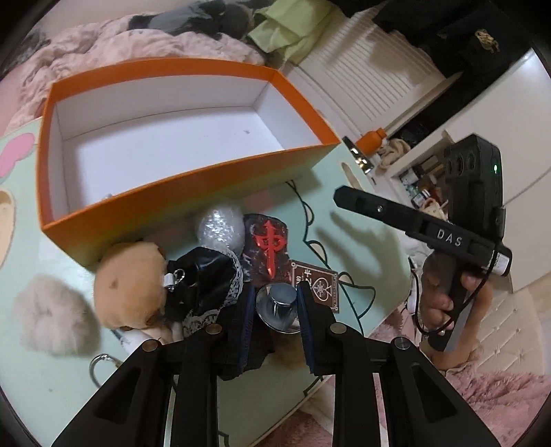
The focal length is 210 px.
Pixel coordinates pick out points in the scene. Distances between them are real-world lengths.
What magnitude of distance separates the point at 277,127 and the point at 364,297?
228mm

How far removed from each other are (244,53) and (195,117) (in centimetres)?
81.5

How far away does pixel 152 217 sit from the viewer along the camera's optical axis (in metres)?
0.106

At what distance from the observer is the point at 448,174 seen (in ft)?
0.545

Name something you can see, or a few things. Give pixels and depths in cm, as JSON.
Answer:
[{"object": "orange box", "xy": [193, 192], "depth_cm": 11.2}, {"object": "small metal knob", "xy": [280, 301], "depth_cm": 10.9}]

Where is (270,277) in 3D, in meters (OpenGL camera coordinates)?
(-0.003, -0.029, -0.140)

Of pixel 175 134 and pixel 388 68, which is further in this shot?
pixel 388 68

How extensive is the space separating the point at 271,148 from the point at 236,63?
0.108 meters

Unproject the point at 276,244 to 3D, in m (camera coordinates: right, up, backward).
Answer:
(0.001, -0.007, -0.151)

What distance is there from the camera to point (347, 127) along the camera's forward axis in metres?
0.790

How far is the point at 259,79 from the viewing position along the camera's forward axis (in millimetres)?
201

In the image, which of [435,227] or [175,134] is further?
[175,134]

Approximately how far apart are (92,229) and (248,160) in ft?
0.302

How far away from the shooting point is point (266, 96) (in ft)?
0.741

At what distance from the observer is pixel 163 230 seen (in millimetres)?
136

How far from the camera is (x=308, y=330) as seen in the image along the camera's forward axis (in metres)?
0.078

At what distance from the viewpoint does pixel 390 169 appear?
0.697m

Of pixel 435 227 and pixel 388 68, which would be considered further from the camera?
pixel 388 68
